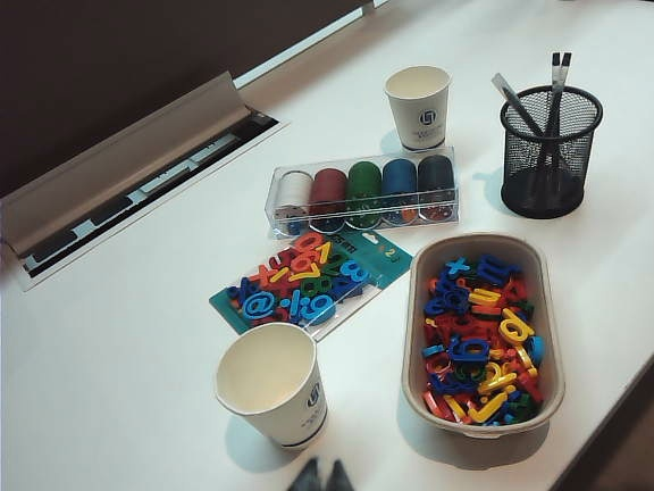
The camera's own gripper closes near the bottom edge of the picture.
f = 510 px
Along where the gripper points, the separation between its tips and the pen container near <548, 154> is forty centimetres.
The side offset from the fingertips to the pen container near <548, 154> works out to seventeen centimetres to the right.
